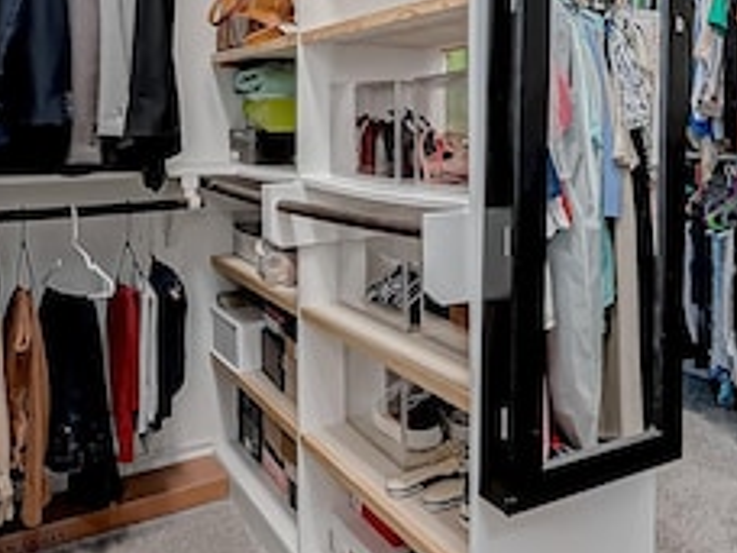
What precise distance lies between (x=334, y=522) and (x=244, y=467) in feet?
2.17

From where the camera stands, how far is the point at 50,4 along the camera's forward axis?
7.98 ft

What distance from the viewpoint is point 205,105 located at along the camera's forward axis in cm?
306

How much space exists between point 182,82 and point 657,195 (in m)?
1.94

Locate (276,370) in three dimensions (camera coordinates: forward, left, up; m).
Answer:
(2.70, 0.22, -0.24)

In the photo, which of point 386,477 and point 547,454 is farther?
point 386,477

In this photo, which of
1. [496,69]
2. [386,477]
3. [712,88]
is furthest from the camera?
[712,88]

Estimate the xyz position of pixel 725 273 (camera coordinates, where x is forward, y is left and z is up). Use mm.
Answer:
(2883, -1236, -5)

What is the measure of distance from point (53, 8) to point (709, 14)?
1.92 meters

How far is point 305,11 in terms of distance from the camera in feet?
7.14

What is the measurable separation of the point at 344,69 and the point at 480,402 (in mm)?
1079

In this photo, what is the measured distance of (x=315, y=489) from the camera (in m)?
2.35

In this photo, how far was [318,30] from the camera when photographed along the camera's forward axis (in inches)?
81.9

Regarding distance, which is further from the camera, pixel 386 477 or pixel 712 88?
pixel 712 88

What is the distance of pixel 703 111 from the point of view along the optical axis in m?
2.73

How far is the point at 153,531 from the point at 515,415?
68.1 inches

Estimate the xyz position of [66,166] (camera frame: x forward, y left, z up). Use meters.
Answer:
(2.61, 0.76, 0.32)

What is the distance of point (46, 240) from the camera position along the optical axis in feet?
9.64

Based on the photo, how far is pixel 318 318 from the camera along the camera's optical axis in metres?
2.18

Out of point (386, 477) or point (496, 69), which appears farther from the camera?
point (386, 477)

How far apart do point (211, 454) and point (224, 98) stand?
45.8 inches

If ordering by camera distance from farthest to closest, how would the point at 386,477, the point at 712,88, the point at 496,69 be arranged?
the point at 712,88
the point at 386,477
the point at 496,69

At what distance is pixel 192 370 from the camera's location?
10.6 feet
